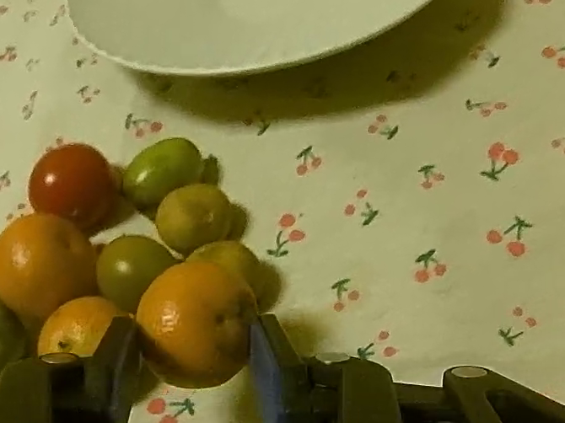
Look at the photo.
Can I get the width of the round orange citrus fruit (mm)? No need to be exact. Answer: 26
